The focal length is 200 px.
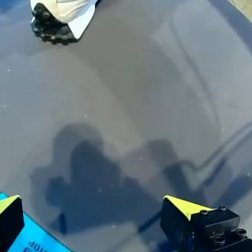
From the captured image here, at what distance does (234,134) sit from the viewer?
12.54 inches

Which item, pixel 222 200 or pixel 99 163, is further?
pixel 222 200

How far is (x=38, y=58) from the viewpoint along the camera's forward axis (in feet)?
0.903

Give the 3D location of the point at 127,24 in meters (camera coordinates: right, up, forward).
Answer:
(0.009, 0.178, 0.313)

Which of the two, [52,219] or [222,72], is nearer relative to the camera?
[52,219]

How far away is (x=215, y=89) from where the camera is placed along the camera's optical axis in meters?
0.324

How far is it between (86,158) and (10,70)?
18.6 cm

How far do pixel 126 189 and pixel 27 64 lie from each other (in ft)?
0.808

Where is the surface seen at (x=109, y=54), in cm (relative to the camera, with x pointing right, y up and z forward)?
(-2.4, 11.5, 29.7)

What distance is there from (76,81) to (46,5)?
123 mm

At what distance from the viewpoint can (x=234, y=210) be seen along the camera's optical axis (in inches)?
11.77

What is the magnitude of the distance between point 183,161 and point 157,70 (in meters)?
0.148

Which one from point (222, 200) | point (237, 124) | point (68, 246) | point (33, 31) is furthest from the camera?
point (237, 124)

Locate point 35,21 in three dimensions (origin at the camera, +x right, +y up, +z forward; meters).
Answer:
(-0.131, 0.160, 0.242)

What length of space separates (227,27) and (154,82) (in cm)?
25.3

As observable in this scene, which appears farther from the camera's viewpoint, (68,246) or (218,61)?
(218,61)

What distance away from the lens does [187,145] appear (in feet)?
0.975

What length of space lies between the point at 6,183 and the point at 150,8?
0.397 meters

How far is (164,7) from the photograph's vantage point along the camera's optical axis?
0.336m

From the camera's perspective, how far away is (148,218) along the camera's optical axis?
269mm

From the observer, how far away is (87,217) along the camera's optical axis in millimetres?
253

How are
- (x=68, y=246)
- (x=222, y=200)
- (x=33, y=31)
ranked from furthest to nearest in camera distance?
(x=222, y=200), (x=33, y=31), (x=68, y=246)

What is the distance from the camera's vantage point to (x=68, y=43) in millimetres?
288
